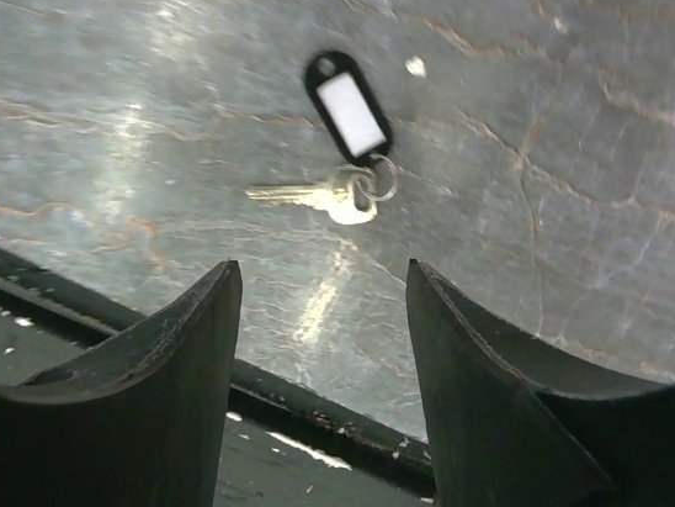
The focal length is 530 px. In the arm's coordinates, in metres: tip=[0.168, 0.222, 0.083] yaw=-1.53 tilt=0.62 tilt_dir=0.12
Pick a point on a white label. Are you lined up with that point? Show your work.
White label: at (341, 96)
Spot straight below the gripper: (334, 206)
Offset right in the image ~ 0.004 m
Offset up in the image ~ 0.045 m
Image right, in the arm's axes = (cos(yaw), sin(yaw)) = (cos(-1.53), sin(-1.53)) = (0.041, -0.999)
Image up, in the arm's axes = (-sin(yaw), cos(yaw)) = (0.999, 0.041)
Move = offset right * image right + offset up * image up = 0.004 * (0.041, -0.999) + 0.045 * (0.999, 0.041) = (0.045, -0.002) m
Goal = tip + move = (0.168, 0.222) + (0.045, -0.002) = (0.213, 0.220) m
Distance to move = sqrt(0.045**2 + (-0.002)**2) = 0.045 m
Lined up (within 0.02 m)? 0.045 >= 0.02, so no
